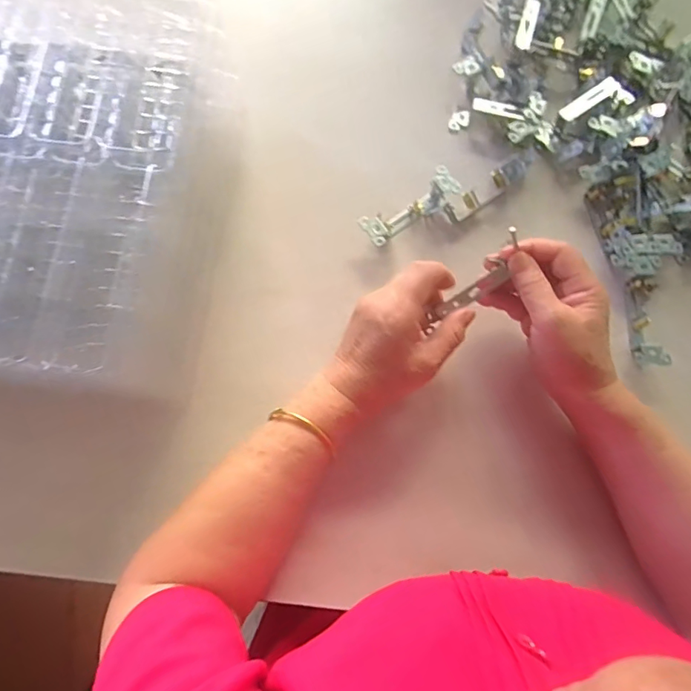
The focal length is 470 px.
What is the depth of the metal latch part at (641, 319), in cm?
45.0
